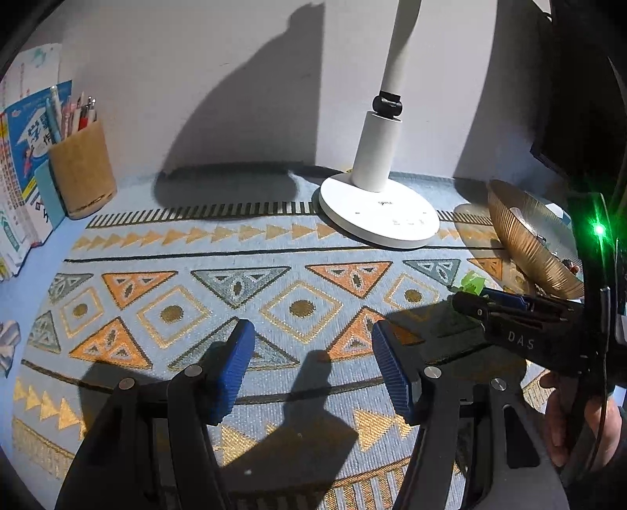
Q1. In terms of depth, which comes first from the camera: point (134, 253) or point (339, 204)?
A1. Point (134, 253)

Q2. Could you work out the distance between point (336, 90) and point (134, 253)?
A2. 0.312m

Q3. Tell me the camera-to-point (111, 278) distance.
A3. 0.164m

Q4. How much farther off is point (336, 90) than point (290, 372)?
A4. 0.125m

